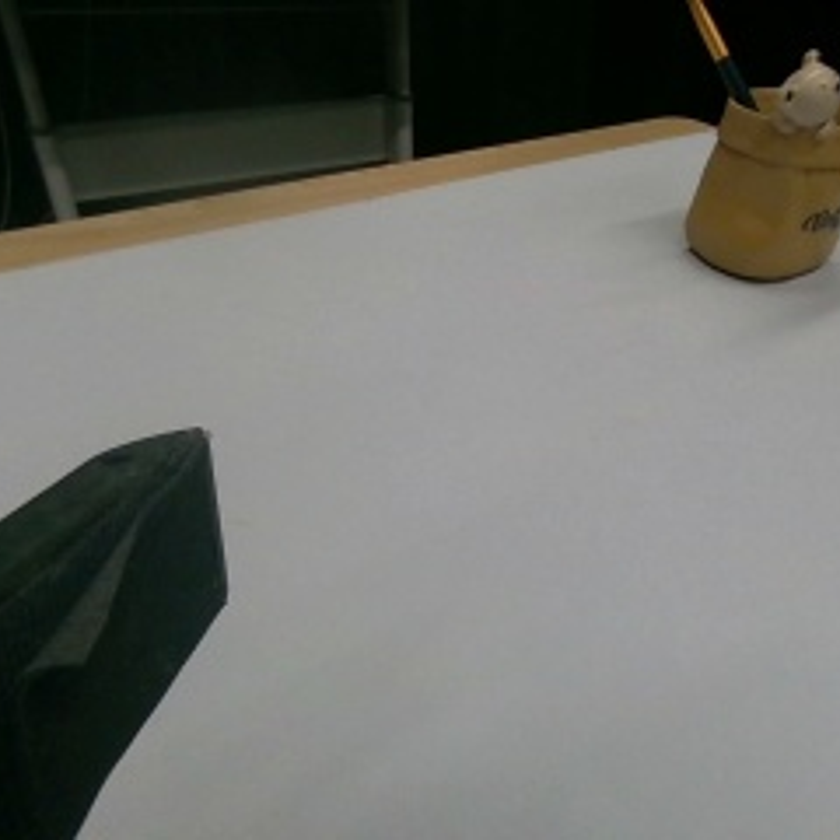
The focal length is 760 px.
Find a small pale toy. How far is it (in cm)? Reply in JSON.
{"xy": [810, 103], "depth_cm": 33.0}
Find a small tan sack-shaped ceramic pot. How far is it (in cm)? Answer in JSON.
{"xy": [771, 201], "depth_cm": 36.5}
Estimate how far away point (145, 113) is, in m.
1.51
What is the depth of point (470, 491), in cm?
25.0
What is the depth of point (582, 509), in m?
0.25
